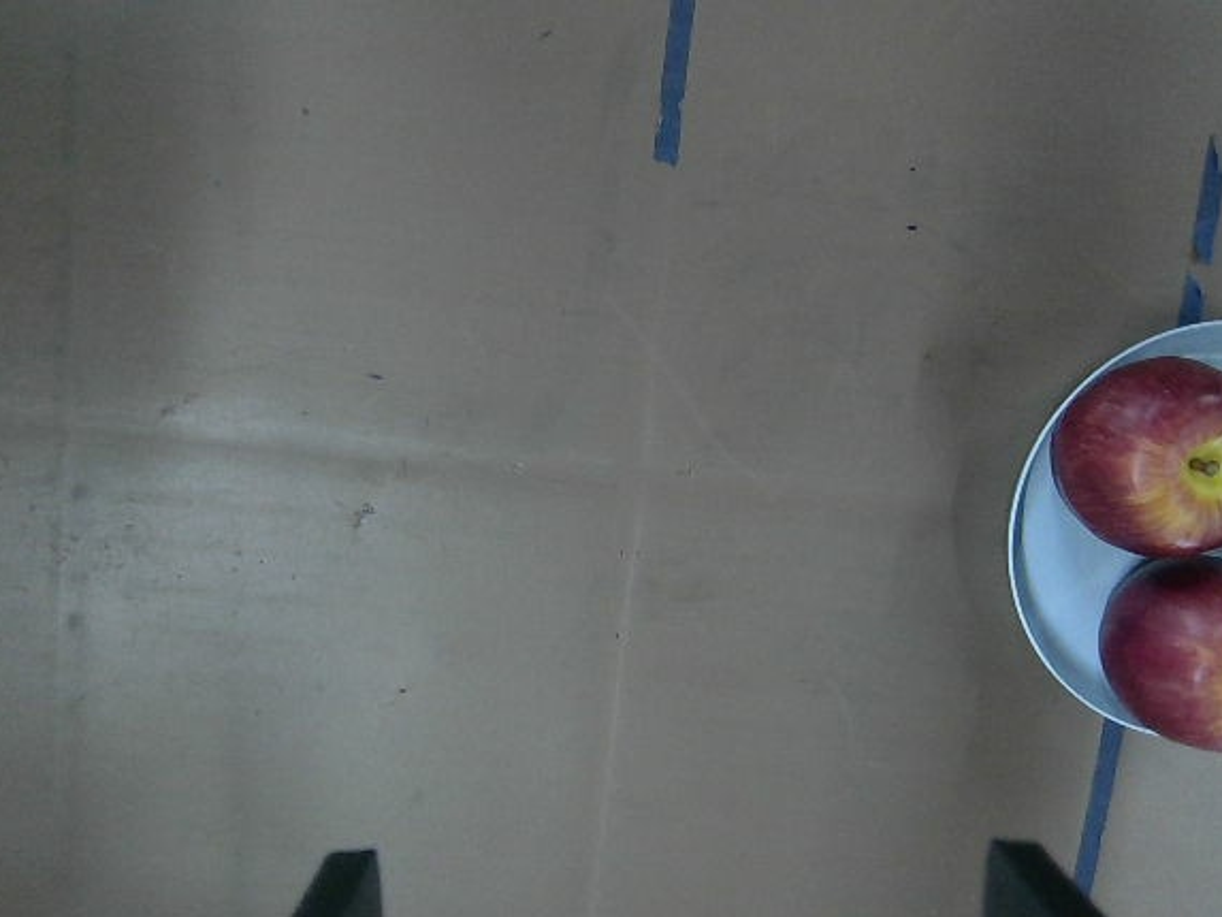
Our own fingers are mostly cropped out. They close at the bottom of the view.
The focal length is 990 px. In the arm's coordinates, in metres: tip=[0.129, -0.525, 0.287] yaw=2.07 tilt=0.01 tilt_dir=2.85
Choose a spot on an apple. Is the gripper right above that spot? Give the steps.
Apple: at (1165, 453)
Going straight down, the gripper lands at: (627, 587)
Gap right in the picture ≈ 0.201 m
Gap up in the picture ≈ 0.060 m
Picture right, in the arm's axes = (cos(yaw), sin(yaw)) = (cos(2.07), sin(2.07)) = (-0.479, 0.878)
Picture up, in the arm's axes = (-sin(yaw), cos(yaw)) = (-0.878, -0.479)
Move = gap right × picture right + gap up × picture up = 0.201 × (-0.479, 0.878) + 0.060 × (-0.878, -0.479) = (-0.149, 0.148) m
Goal = tip + move = (0.129, -0.525) + (-0.149, 0.148) = (-0.020, -0.377) m
Distance to move = √((-0.149)² + 0.148²) = 0.210 m
Lined up (within 0.02 m)? 0.210 ≥ 0.02, so no
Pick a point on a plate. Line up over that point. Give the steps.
Plate: at (1065, 570)
Going straight down, the gripper lands at: (627, 587)
Gap right in the picture ≈ 0.198 m
Gap up in the picture ≈ 0.005 m
Picture right, in the arm's axes = (cos(yaw), sin(yaw)) = (cos(2.07), sin(2.07)) = (-0.479, 0.878)
Picture up, in the arm's axes = (-sin(yaw), cos(yaw)) = (-0.878, -0.479)
Move = gap right × picture right + gap up × picture up = 0.198 × (-0.479, 0.878) + 0.005 × (-0.878, -0.479) = (-0.099, 0.171) m
Goal = tip + move = (0.129, -0.525) + (-0.099, 0.171) = (0.030, -0.354) m
Distance to move = √((-0.099)² + 0.171²) = 0.198 m
Lined up before the move (within 0.02 m)? 0.198 ≥ 0.02, so no
